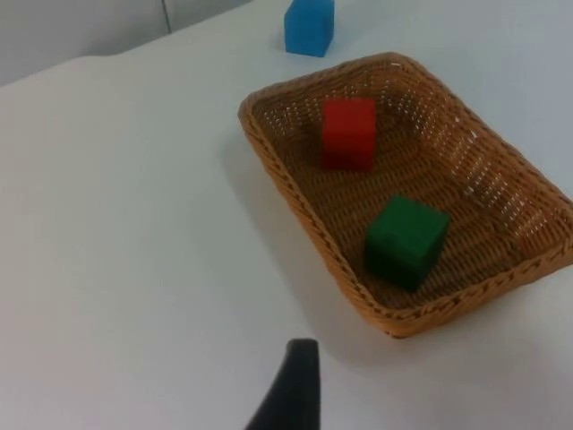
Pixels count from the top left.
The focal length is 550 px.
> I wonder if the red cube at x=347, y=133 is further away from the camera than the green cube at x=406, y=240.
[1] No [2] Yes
2
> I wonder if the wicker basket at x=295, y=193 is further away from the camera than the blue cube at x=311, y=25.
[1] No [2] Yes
1
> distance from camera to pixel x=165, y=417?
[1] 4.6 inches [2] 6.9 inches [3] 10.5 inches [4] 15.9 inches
4
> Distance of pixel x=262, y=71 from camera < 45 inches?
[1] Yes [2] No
1
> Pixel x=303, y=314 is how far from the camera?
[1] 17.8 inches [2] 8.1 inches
1
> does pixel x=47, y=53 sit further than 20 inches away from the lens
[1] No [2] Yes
2
